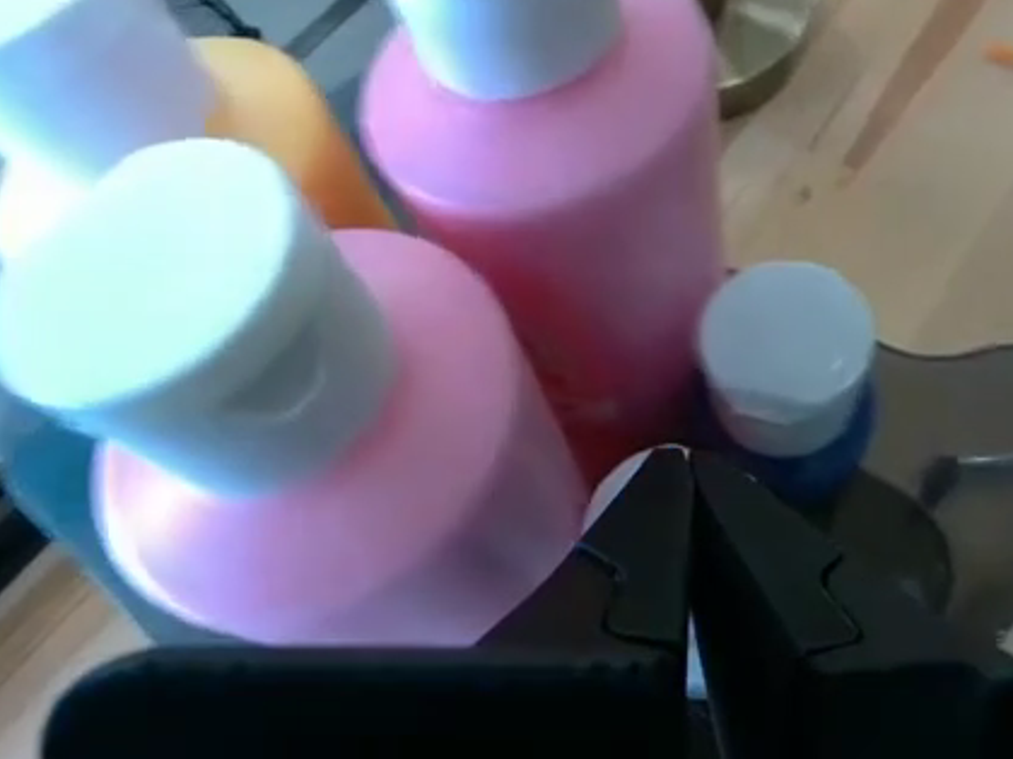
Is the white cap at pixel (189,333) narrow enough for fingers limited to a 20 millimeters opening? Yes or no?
No
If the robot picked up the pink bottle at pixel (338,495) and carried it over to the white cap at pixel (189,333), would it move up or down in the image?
Up
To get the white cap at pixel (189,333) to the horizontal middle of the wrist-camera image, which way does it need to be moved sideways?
Right
